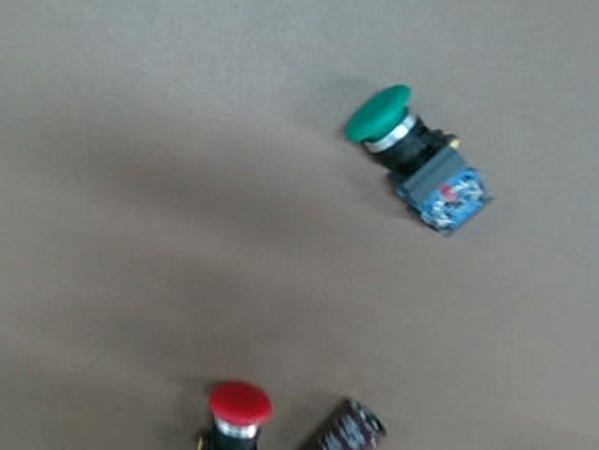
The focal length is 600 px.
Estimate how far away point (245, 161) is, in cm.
33.7
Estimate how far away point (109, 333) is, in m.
0.372
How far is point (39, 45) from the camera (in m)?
0.319
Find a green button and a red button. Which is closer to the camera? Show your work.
Green button: at (385, 111), depth ≈ 29.5 cm
Red button: at (240, 404), depth ≈ 36.2 cm
Compare the depths: 29.5 < 36.2
Closer: green button
